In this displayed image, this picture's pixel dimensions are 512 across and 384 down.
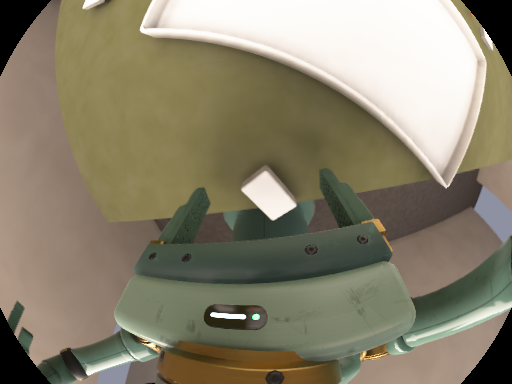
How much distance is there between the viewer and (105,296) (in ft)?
1.944

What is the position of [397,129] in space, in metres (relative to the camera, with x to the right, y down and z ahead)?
(0.139, -0.061, 0.117)

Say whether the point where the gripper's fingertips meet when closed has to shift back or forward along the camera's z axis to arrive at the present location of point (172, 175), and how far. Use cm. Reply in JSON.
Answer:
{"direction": "forward", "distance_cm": 3.6}

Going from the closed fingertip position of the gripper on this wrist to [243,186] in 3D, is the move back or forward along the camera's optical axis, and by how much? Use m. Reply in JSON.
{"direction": "forward", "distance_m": 0.021}

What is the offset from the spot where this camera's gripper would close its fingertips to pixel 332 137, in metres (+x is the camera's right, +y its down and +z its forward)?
(0.074, -0.052, 0.003)

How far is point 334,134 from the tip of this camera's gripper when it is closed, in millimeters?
93

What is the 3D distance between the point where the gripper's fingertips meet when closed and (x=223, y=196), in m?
0.065

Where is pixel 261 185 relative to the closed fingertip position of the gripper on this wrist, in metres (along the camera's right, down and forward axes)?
(0.000, -0.002, 0.016)

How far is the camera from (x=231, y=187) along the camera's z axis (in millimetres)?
193

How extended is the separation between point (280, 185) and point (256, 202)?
32 millimetres

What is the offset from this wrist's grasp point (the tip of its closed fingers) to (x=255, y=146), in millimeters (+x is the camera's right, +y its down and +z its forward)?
(-6, -42, 14)

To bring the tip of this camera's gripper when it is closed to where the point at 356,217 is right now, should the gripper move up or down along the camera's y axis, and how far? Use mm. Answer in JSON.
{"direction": "down", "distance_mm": 18}

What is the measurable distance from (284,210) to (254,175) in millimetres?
51

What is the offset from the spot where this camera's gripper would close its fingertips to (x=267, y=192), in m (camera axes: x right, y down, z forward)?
(0.007, 0.005, 0.020)

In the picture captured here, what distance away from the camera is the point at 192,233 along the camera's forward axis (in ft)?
0.398

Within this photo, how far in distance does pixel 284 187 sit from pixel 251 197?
37 mm

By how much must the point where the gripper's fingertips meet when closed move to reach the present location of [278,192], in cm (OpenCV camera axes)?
(1.8, 0.5, 1.9)

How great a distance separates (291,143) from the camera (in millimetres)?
163

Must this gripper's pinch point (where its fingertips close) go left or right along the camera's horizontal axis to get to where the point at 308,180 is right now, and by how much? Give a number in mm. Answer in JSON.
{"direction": "right", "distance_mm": 54}

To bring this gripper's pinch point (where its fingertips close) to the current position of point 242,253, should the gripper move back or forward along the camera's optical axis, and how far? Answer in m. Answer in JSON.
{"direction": "back", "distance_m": 0.091}
